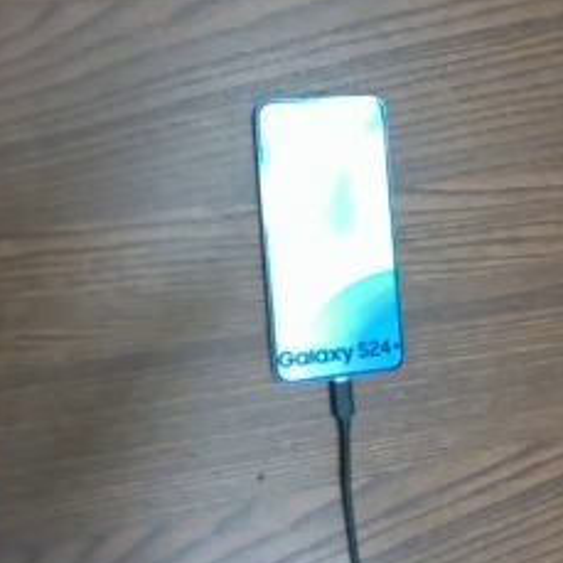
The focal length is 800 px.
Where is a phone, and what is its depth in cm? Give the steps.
Pixel: (323, 136)
Endpoints: (319, 98), (339, 378)
Apparent size = √((339 − 319)² + (378 − 98)²) = 281 px
Physical size ≈ 15.8 cm
Depth = focal length × physical size ÷ apparent size = 800 × 15.8 ÷ 281 = 45.0 cm
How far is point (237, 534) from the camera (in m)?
0.434
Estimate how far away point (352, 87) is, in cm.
47.2
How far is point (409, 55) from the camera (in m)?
0.484
